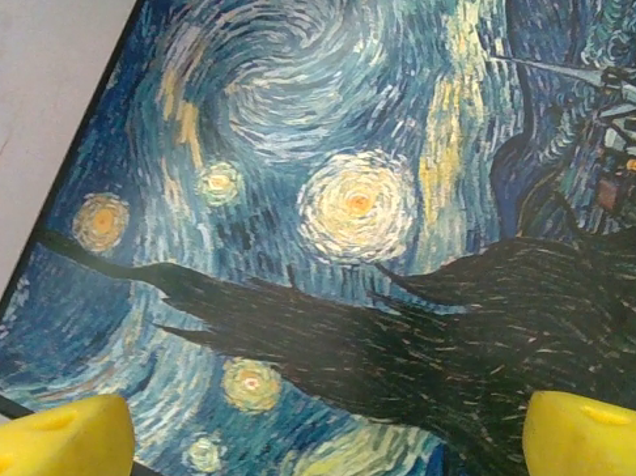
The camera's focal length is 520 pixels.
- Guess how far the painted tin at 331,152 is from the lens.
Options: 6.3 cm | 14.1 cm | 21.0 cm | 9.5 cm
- 14.1 cm
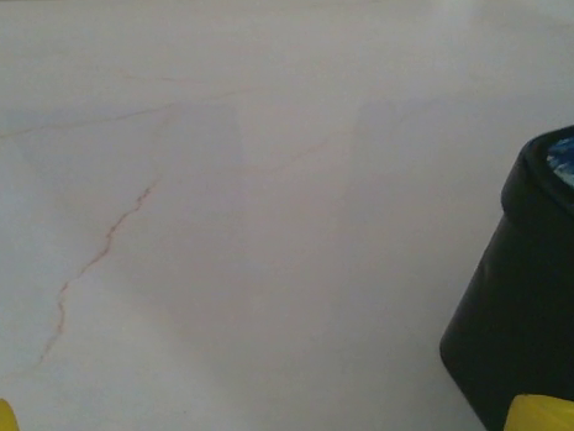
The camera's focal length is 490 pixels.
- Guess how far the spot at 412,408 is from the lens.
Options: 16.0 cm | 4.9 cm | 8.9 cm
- 16.0 cm
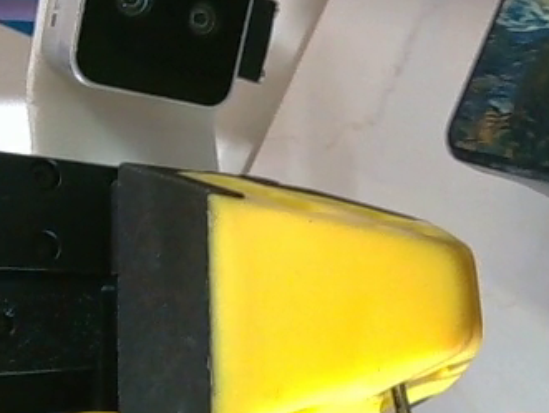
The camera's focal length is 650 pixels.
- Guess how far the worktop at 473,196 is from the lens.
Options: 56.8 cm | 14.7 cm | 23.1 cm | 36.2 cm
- 36.2 cm
